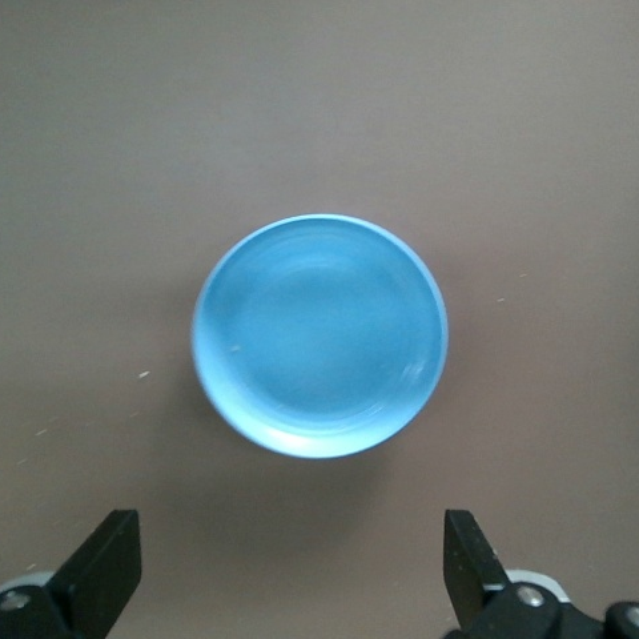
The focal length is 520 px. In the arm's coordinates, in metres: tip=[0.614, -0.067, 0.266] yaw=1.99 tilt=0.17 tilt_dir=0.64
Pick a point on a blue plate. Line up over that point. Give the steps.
Blue plate: at (320, 336)
Spot straight below the gripper: (300, 318)
Offset right in the image ≈ 0.015 m
Offset up in the image ≈ -0.015 m
Image right, in the arm's axes = (cos(yaw), sin(yaw)) = (cos(1.99), sin(1.99)) = (-0.407, 0.913)
Image up, in the arm's axes = (-sin(yaw), cos(yaw)) = (-0.913, -0.407)
Move = offset right · image right + offset up · image up = 0.015 · (-0.407, 0.913) + (-0.015) · (-0.913, -0.407) = (0.008, 0.020) m
New position = tip + move = (0.614, -0.067) + (0.008, 0.020) = (0.622, -0.047) m
Distance to move = √(0.008² + 0.020²) = 0.022 m
Lined up already (within 0.02 m)? 0.022 ≥ 0.02, so no
